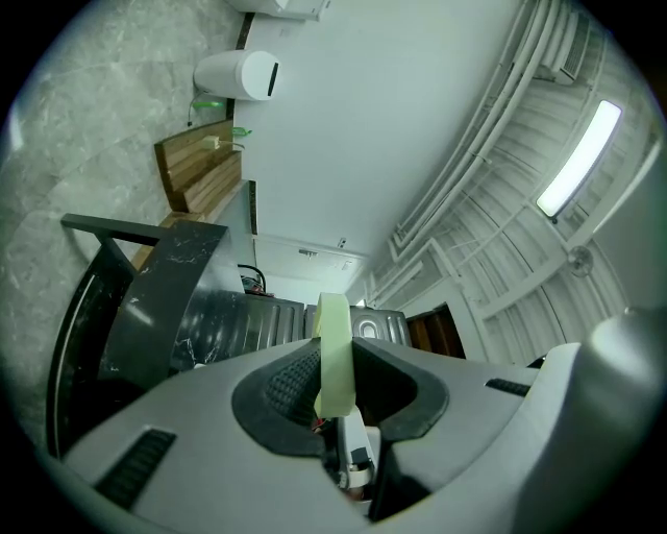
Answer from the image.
(1) Calculate the distance from the point at column 335, row 197 to the point at column 430, row 243. Use feet. Just the number.
Solution: 5
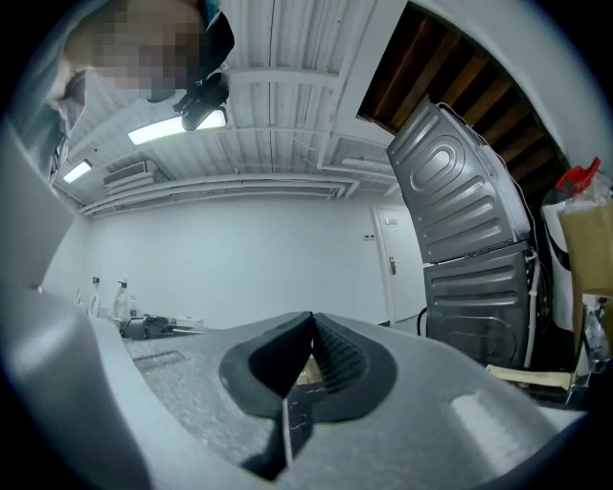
(2) Calculate the distance from the point at column 318, row 174 to the point at column 323, row 202. Use feet. Just the number.
Solution: 2
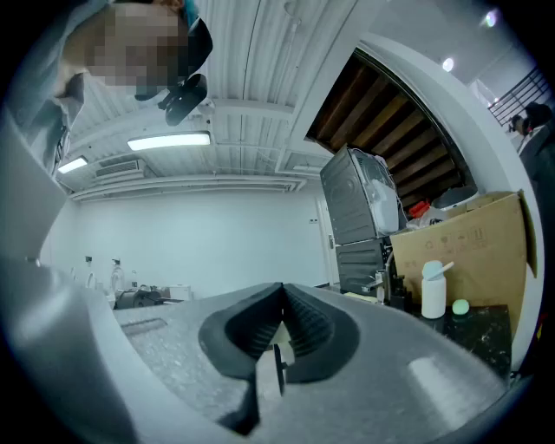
(3) Calculate the distance from the point at column 210, row 246 to the point at column 253, row 173. Use feet. Just the number.
Solution: 6
